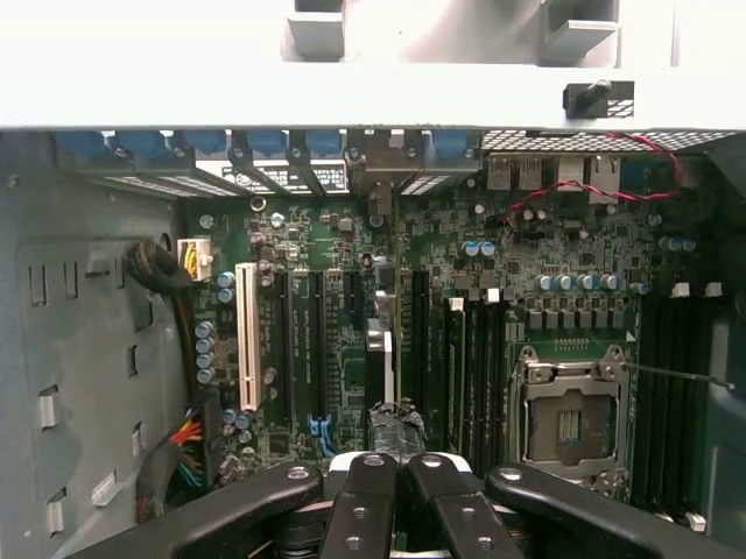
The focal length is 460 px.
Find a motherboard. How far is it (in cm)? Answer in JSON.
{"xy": [478, 302], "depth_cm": 26.6}
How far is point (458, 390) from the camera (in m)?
0.279
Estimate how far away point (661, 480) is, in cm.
29.3
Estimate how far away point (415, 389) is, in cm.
28.2
